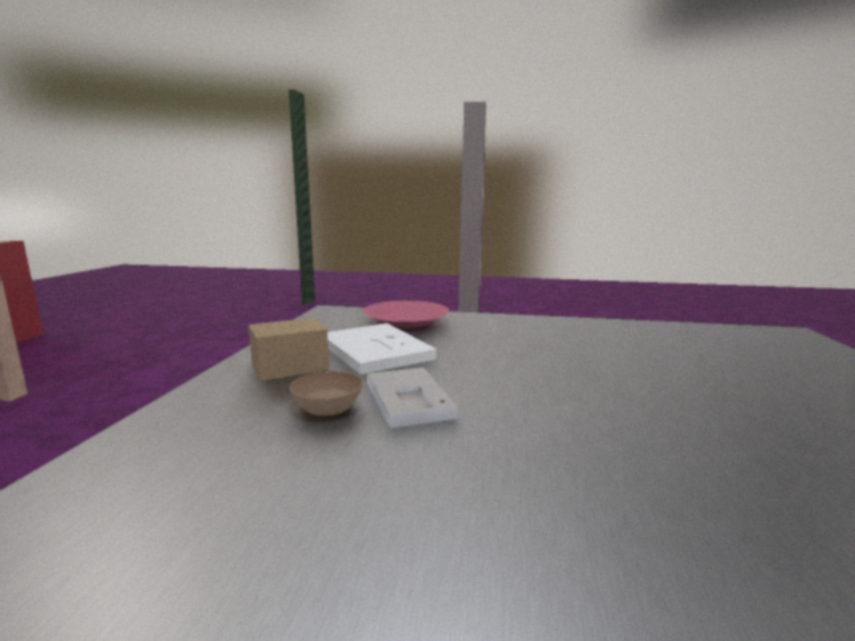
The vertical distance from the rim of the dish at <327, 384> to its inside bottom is 2.1 centimetres.
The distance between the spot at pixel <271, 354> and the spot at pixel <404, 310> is 41.1 centimetres.
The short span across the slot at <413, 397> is 3.4 centimetres.
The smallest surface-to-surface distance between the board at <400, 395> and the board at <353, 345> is 3.5 centimetres.
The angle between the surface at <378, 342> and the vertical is 88°.
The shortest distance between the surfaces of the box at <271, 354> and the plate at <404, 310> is 17.0 centimetres.
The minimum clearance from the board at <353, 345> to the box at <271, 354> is 2.8 centimetres.
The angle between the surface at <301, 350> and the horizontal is 90°.
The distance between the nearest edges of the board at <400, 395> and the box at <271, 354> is 7.8 centimetres.
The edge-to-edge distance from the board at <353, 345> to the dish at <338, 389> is 6.4 centimetres.
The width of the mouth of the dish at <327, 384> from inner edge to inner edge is 8.3 centimetres.
